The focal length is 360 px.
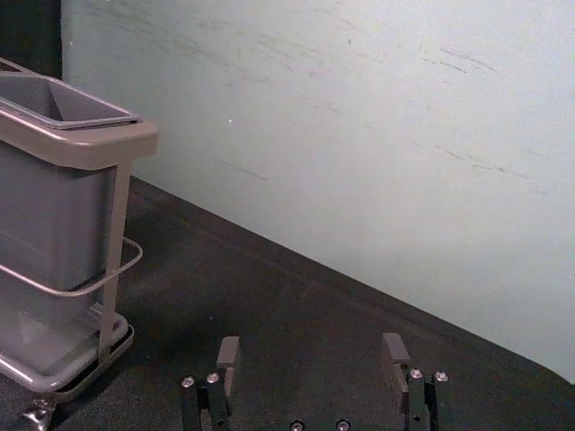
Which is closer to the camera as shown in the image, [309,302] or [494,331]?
[309,302]

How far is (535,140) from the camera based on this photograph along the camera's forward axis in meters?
0.570

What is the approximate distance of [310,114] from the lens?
2.192ft

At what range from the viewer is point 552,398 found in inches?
13.42

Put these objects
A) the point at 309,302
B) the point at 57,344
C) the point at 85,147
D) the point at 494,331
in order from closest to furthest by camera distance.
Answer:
1. the point at 85,147
2. the point at 57,344
3. the point at 309,302
4. the point at 494,331

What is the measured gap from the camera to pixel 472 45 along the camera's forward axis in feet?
1.810

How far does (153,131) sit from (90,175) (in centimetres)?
3.6

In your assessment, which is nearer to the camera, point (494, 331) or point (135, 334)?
point (135, 334)

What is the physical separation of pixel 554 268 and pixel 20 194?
771 mm

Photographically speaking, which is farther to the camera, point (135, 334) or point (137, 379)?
point (135, 334)

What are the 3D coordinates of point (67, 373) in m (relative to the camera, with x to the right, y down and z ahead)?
(-0.124, 0.090, 0.199)

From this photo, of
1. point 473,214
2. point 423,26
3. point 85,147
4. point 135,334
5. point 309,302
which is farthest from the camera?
point 473,214

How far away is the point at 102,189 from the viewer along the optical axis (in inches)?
6.92

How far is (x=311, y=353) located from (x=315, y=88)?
497 millimetres

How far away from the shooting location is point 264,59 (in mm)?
659

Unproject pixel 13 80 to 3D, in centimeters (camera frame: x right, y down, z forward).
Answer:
(-13.6, -6.8, 17.5)

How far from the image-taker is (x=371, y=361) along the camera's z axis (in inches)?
12.23

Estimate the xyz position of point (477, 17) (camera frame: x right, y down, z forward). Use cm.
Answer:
(29.3, -30.6, 53.7)

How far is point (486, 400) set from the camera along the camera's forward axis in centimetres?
31.3

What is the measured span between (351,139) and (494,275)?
37.3 cm

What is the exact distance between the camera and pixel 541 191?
59.3 cm

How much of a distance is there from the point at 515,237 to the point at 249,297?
53.8cm

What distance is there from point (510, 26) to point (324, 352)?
55.4 cm
